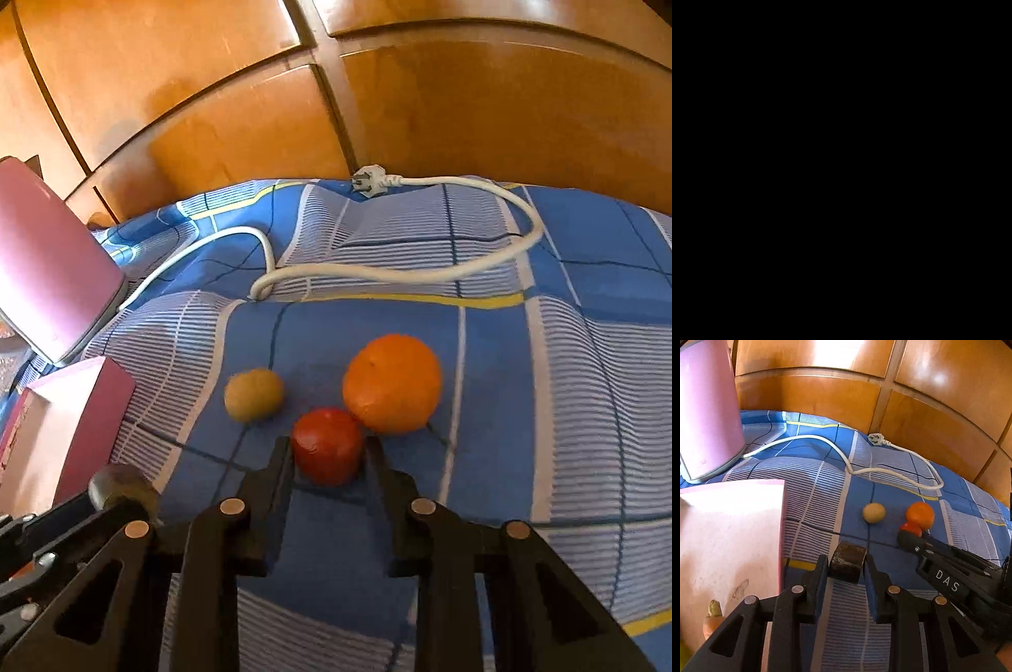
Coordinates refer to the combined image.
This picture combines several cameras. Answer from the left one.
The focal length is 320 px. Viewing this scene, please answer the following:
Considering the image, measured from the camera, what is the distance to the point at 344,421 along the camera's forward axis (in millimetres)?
116

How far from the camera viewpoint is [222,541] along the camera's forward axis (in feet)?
0.196

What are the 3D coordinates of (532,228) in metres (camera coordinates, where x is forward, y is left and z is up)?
(0.161, -0.121, 0.068)

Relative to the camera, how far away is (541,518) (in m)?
0.084

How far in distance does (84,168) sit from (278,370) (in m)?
0.484

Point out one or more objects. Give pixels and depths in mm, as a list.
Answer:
- red tomato (327,451): 109 mm

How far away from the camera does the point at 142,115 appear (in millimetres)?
260

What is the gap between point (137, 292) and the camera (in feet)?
0.917

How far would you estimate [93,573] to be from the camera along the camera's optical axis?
0.129ft

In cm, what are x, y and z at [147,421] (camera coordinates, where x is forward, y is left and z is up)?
(16.4, 11.5, -5.0)

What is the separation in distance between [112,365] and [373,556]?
18.7 centimetres

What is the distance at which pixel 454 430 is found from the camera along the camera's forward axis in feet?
0.396

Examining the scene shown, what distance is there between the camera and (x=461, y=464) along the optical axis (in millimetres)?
110

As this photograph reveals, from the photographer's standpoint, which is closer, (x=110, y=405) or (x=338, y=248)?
(x=110, y=405)

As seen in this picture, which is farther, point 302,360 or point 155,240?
point 155,240

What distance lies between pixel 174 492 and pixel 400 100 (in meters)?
0.331

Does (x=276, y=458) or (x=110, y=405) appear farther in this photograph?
(x=110, y=405)
